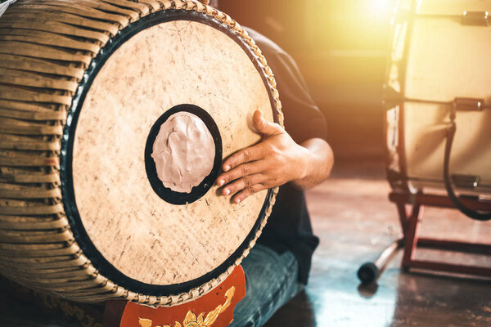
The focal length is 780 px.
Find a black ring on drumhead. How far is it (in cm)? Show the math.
Position in the image: (69, 147)
Opposite edges: (128, 289), (158, 12)
Apparent size = sqrt((158 - 128)**2 + (289 - 12)**2) = 279 px
Actual size ~ 43.6 cm
Depth = focal length * actual size / apparent size = 780 * 43.6 / 279 = 121.9 cm
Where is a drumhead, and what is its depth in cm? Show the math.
Position in the image: (122, 138)
Opposite edges: (141, 290), (181, 11)
Apparent size = sqrt((181 - 141)**2 + (290 - 11)**2) = 282 px
Actual size ~ 46.5 cm
Depth = focal length * actual size / apparent size = 780 * 46.5 / 282 = 128.6 cm
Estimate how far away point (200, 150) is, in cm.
133.4
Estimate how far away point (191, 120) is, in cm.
132.6
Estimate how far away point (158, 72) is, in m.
1.28
